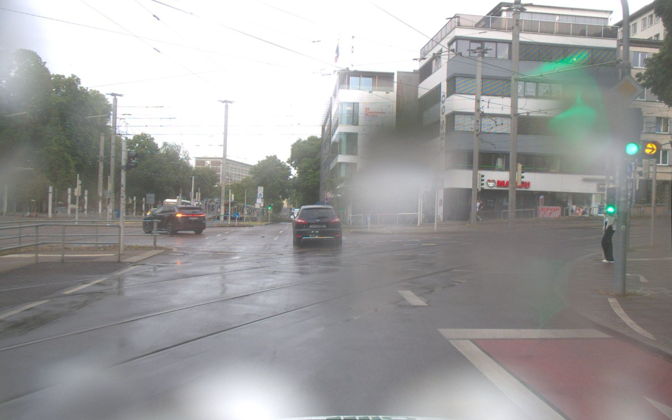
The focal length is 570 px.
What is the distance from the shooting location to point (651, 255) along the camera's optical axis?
16.0m

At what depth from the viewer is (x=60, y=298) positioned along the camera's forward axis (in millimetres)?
9183

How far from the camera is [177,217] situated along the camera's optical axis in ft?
96.1

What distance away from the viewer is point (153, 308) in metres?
8.36

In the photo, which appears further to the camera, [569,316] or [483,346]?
[569,316]

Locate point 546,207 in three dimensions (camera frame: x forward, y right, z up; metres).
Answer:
(46.76, 16.94, -0.08)

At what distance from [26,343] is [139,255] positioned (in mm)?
9966

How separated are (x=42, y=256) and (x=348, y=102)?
47349 millimetres

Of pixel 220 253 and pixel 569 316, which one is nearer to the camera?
pixel 569 316

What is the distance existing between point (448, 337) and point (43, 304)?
6109 mm

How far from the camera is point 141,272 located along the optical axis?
1300 centimetres

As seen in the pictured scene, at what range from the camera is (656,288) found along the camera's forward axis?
10.6 meters

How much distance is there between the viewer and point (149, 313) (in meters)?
7.95

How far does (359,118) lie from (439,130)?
35.7 ft

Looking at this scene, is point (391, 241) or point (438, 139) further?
point (438, 139)

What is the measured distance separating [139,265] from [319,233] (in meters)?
7.10

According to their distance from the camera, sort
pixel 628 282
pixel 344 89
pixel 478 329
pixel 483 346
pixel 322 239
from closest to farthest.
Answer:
1. pixel 483 346
2. pixel 478 329
3. pixel 628 282
4. pixel 322 239
5. pixel 344 89

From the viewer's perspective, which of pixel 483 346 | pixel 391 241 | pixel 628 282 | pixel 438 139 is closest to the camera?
pixel 483 346

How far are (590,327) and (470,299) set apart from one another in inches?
93.2

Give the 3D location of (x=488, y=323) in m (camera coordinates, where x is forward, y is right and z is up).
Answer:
(7.68, 2.00, -1.51)

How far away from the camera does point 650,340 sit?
6.50 meters

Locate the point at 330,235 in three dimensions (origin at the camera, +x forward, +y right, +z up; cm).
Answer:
(1960, -39, -94)

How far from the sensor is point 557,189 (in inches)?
2078
